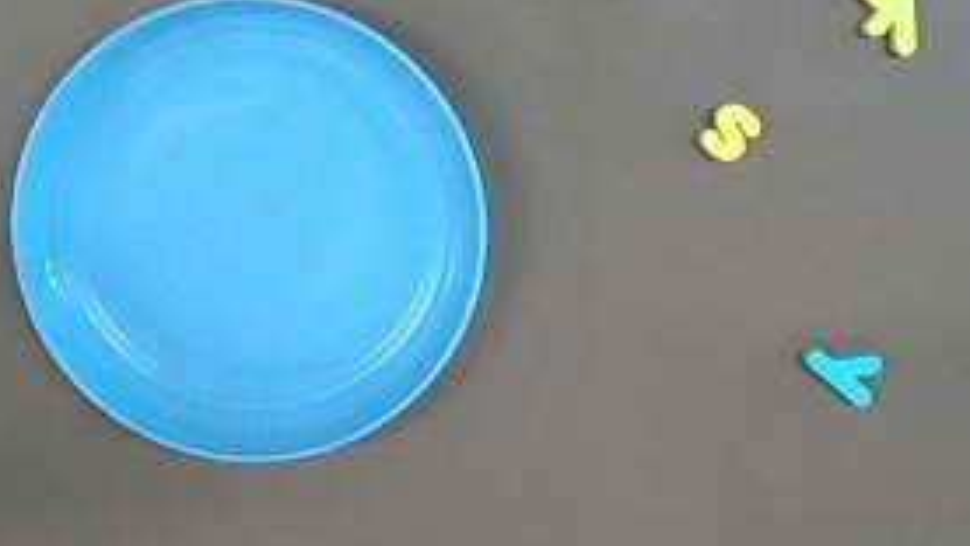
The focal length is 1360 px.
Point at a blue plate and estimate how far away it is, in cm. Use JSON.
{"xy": [250, 204], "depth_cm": 58.1}
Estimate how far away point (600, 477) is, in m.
0.60
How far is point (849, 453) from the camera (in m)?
0.60
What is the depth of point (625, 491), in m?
0.61
